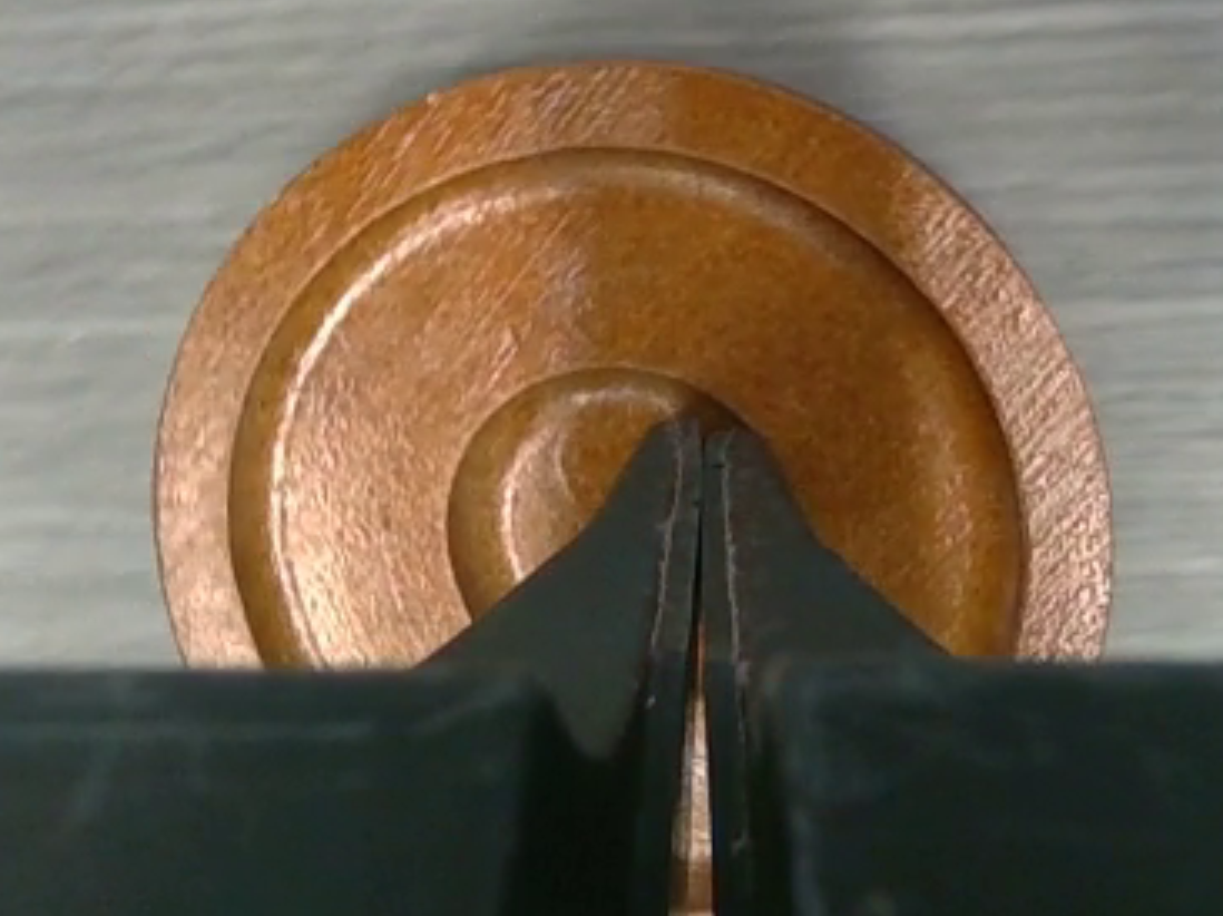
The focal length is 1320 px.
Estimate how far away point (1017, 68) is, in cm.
14.4
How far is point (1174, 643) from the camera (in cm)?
15.4
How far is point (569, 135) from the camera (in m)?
0.148
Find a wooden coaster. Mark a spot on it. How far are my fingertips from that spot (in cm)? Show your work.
Where the fingertips would meet: at (701, 453), depth ≈ 14.9 cm
Wooden coaster: at (549, 262), depth ≈ 15.2 cm
Forward = object depth - fingertip depth = 15.2 - 14.9 = 0.3 cm
Right of the fingertips ≈ -1.8 cm
Down from the fingertips ≈ -2.2 cm
Distance = sqrt(forward^2 + right^2 + down^2) = sqrt(0.3^2 + (-1.8)^2 + (-2.2)^2) = 2.9 cm
